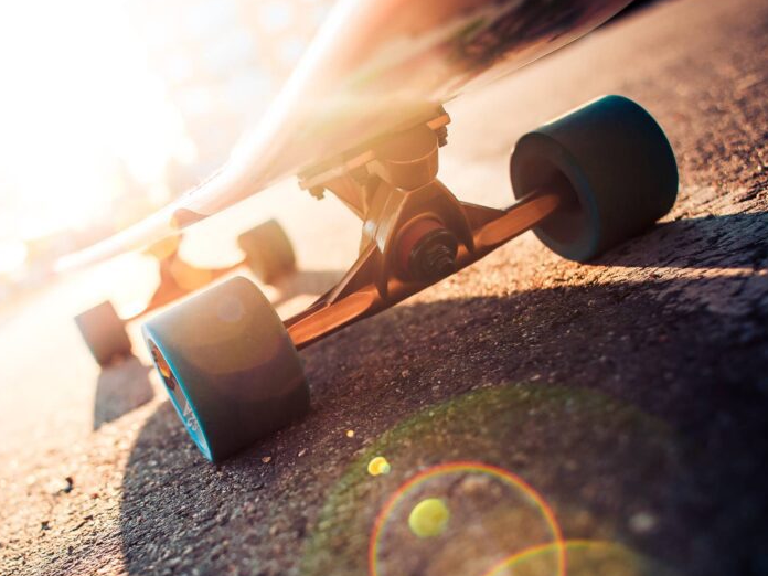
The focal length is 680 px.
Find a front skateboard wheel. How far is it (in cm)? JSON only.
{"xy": [228, 365], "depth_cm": 25.4}
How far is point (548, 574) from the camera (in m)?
0.167
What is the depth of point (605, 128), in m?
0.293
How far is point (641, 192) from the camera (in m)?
0.296
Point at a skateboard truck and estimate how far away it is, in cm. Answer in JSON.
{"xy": [405, 254], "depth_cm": 27.8}
